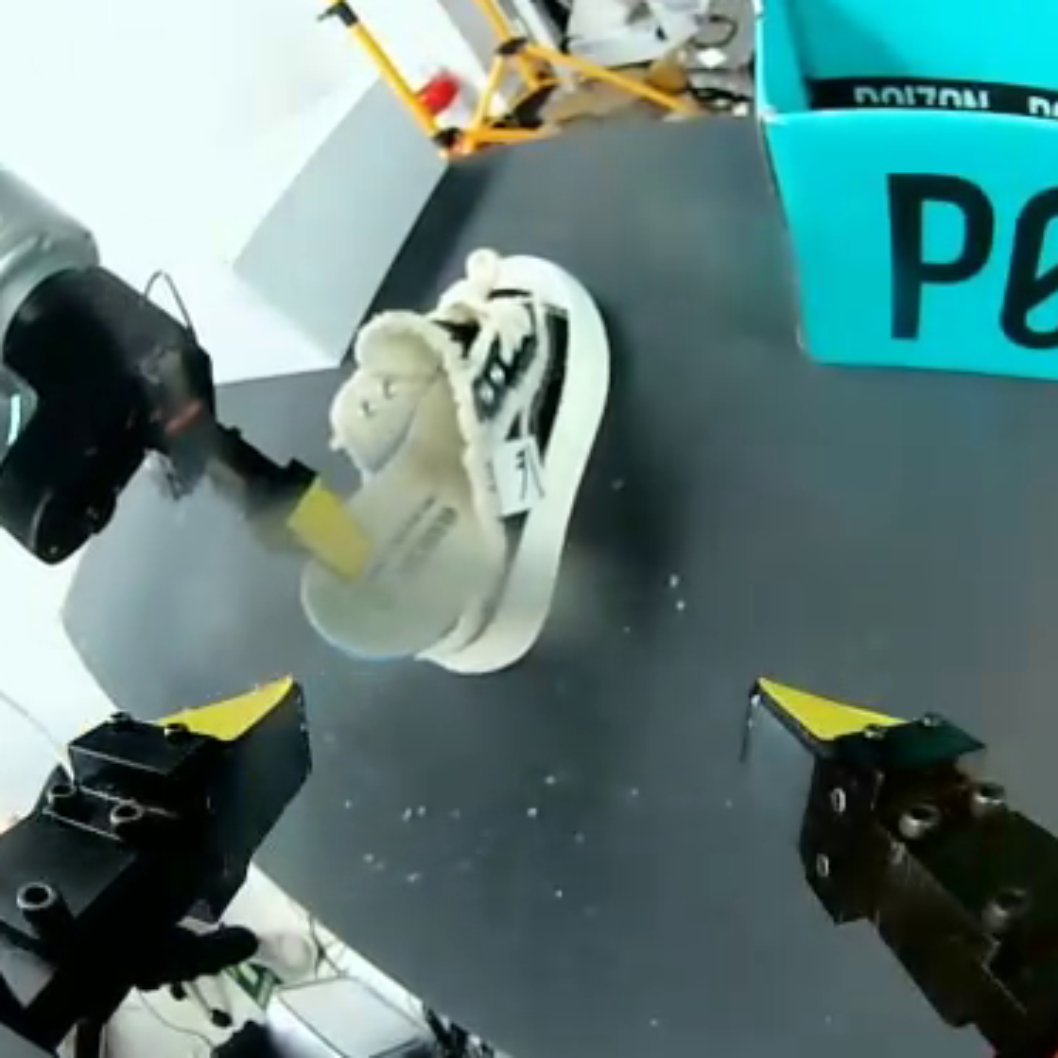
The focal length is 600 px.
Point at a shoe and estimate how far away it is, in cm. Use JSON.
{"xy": [466, 412], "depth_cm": 26.5}
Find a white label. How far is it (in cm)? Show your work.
Location: (517, 469)
Endpoints: (510, 440), (527, 511)
Size in pixels = sqrt((527 - 510)^2 + (511 - 440)^2) = 73 px
True size ≈ 3.5 cm
Depth = focal length * true size / size in pixels = 600 * 3.5 / 73 = 28.8 cm
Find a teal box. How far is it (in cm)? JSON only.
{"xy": [997, 185], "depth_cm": 15.5}
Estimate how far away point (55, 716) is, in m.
1.164
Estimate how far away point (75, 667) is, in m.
1.225
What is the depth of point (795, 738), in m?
0.086
